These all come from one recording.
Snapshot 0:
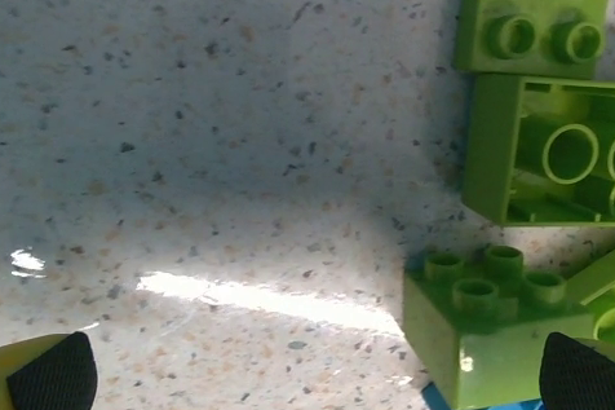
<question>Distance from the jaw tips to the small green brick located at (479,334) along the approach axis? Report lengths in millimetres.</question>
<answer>Around 10 millimeters forward.</answer>
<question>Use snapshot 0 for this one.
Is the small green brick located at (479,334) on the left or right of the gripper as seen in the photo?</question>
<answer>From what I can see, right.</answer>
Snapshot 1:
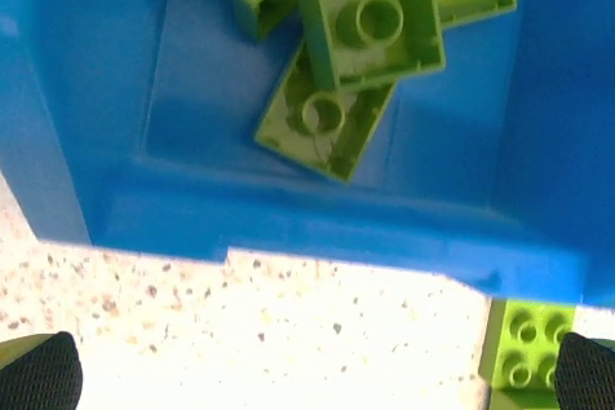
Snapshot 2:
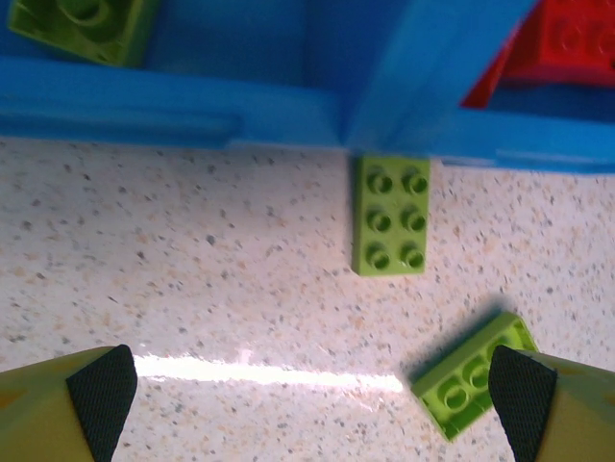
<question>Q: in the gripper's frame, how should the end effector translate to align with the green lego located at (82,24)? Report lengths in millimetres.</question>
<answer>Move 71 millimeters to the left and 77 millimeters up.</answer>
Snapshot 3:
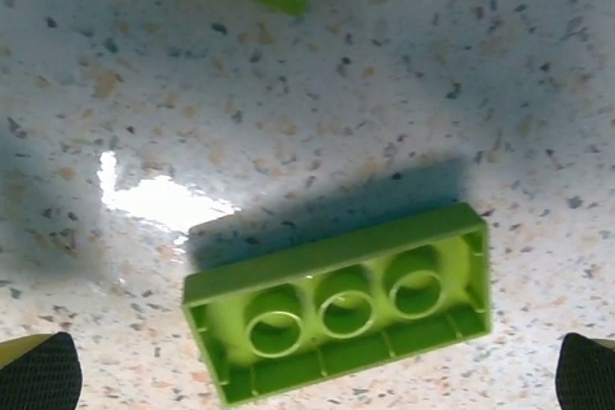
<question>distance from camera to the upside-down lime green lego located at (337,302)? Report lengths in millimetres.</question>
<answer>It's about 113 millimeters away.</answer>
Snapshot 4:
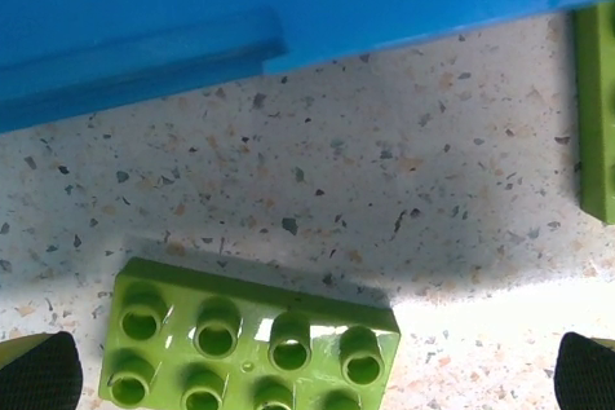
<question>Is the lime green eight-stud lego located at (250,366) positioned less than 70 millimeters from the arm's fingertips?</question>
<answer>yes</answer>
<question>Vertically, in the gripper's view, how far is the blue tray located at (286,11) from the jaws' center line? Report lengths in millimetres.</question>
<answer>65 millimeters up.</answer>
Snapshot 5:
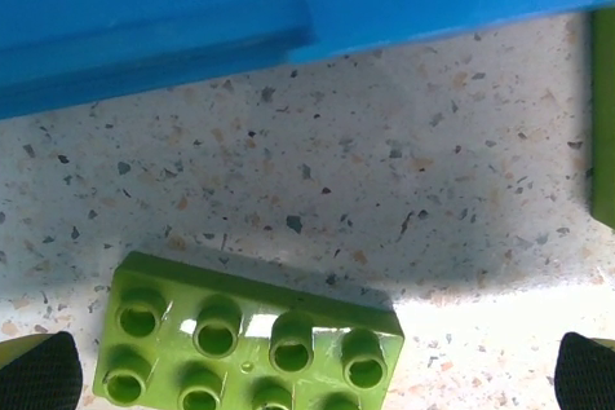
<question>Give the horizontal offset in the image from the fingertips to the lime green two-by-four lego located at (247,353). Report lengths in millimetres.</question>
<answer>16 millimeters to the left, approximately.</answer>
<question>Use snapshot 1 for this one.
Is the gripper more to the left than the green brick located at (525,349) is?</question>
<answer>yes</answer>
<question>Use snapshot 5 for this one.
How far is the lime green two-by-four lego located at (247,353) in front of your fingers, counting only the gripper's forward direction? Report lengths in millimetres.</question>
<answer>13 millimeters in the pointing direction.</answer>
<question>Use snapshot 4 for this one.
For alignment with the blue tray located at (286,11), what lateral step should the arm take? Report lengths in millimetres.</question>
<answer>4 millimeters to the left or so.</answer>
